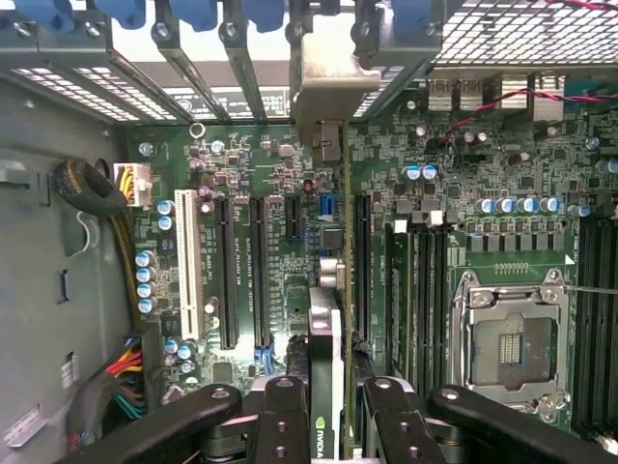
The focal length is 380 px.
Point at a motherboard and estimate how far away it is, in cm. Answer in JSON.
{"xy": [466, 222], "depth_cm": 23.4}
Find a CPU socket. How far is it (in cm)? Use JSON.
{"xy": [509, 329], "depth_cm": 23.9}
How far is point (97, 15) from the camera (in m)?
0.11
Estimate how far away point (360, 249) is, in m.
0.23
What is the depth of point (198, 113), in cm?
20.1
